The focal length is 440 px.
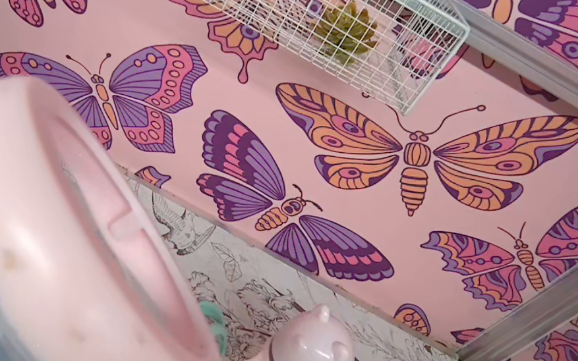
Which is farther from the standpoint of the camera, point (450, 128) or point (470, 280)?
point (470, 280)

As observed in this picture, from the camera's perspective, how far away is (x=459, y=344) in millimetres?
849

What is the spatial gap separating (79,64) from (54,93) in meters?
0.61

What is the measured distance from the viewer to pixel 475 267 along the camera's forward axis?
30.22 inches

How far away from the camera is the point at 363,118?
25.58 inches

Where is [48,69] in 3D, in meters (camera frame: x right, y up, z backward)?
(-0.364, 0.158, -0.614)

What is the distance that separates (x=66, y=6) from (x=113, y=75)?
10.7 centimetres

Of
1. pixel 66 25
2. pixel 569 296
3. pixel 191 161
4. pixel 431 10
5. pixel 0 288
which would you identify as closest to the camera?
pixel 0 288

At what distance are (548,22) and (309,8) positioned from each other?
10.56 inches

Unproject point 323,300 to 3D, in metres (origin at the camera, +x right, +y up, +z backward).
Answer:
(0.046, -0.173, -0.718)

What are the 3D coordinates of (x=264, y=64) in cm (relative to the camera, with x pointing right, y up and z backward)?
(-3.8, 14.8, -61.3)

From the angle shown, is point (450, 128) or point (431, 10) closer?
point (431, 10)

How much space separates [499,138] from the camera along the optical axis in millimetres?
666

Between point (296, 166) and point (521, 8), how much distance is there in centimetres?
31.9

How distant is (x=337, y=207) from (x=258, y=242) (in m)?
0.14

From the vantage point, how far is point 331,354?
1.285 ft

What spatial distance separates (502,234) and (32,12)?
74.8 centimetres

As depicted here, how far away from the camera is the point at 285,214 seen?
72.8 centimetres

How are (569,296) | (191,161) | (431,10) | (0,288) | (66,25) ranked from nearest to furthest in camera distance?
(0,288), (431,10), (66,25), (191,161), (569,296)

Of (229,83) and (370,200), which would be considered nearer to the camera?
(229,83)

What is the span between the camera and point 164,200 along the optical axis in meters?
0.67

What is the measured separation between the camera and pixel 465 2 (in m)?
0.56

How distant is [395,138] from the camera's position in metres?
0.67
